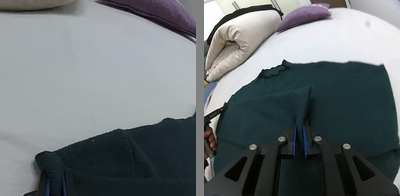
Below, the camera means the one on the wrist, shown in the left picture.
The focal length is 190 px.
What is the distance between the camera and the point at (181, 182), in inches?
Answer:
5.4 inches.
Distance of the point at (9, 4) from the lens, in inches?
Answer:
12.2 inches.
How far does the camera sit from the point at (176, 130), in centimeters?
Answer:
18.2 centimeters.
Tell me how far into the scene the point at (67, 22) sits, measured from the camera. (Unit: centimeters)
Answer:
33.4 centimeters.
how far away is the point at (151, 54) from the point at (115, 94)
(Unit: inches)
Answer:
7.1 inches.
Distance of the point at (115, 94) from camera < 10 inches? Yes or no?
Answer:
Yes.
